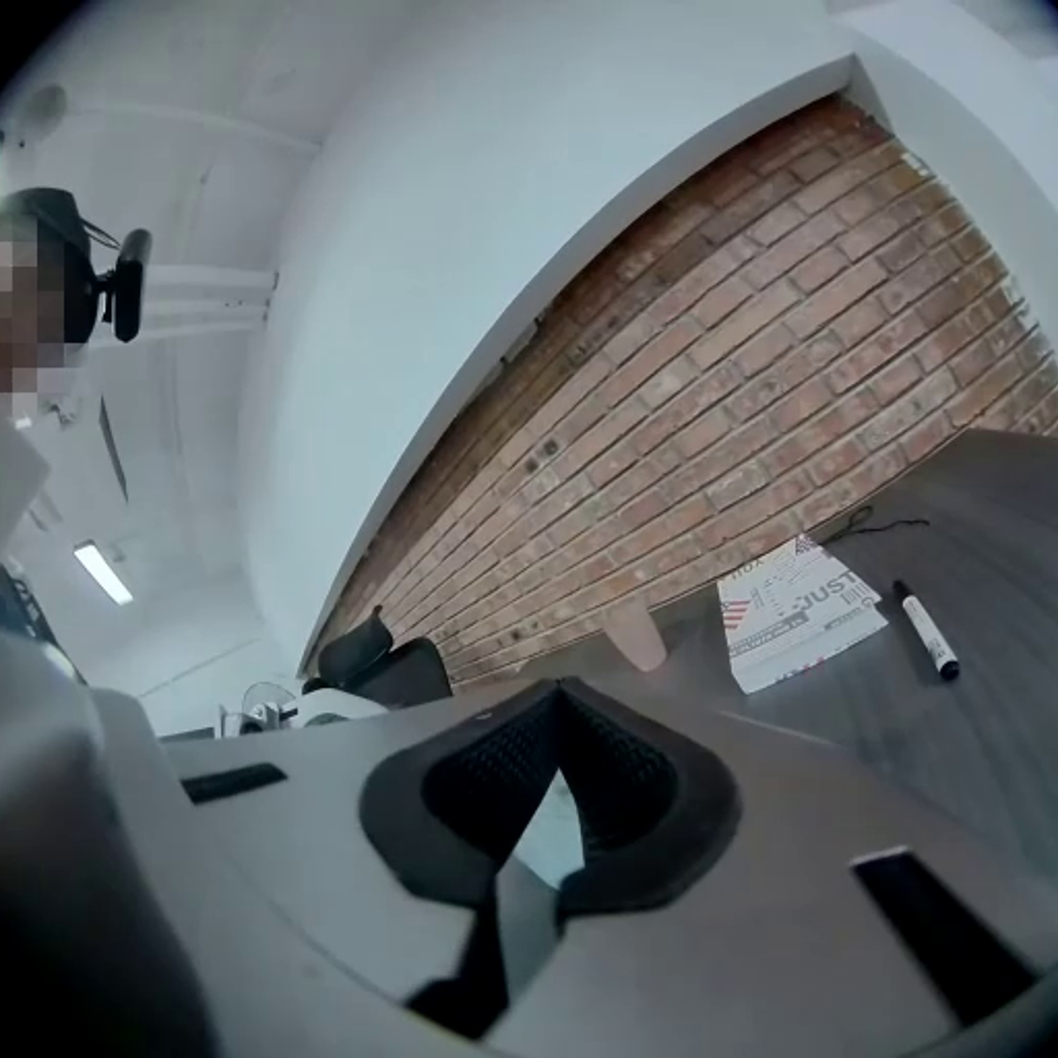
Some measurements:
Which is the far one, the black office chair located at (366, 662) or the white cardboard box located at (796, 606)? The black office chair is farther.
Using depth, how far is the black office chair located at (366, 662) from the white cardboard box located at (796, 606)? It's about 110.0 centimeters.
